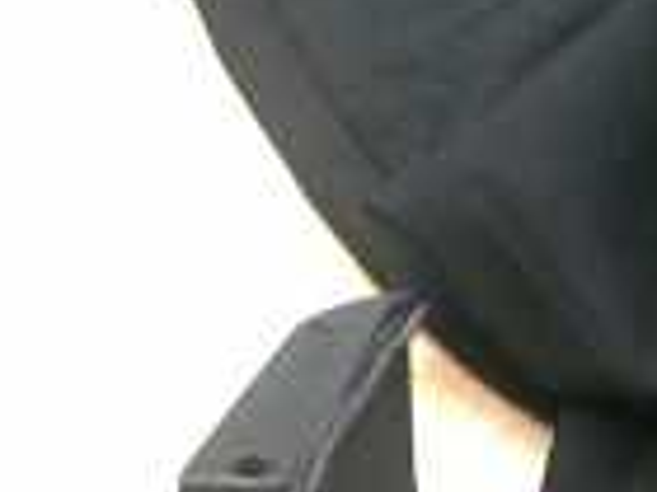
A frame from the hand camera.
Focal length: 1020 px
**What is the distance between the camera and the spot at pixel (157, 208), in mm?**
191 millimetres, roughly.

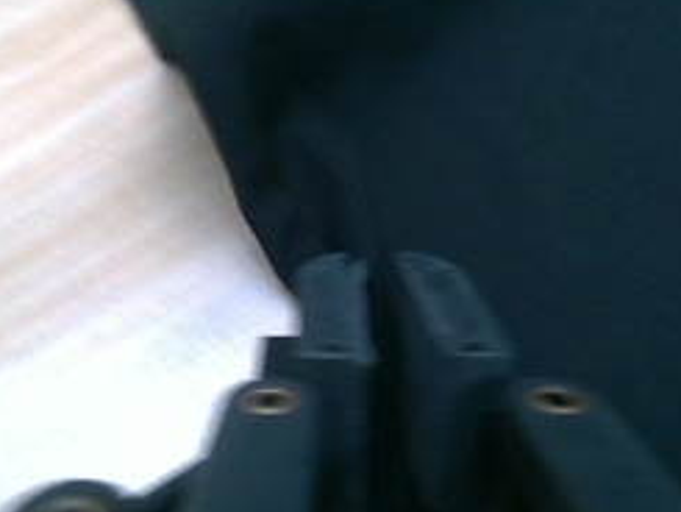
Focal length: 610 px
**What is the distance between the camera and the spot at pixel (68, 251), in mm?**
128 millimetres, roughly.

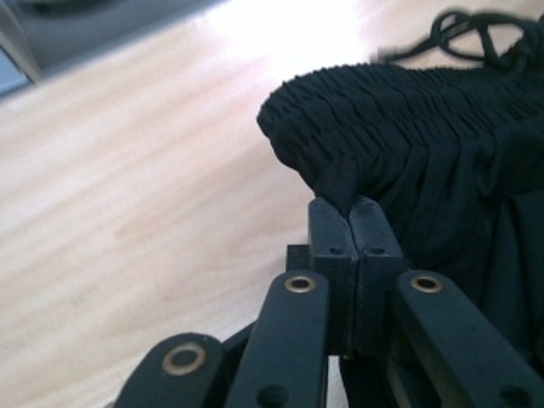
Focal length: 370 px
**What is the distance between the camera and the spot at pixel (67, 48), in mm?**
1414 millimetres, roughly.

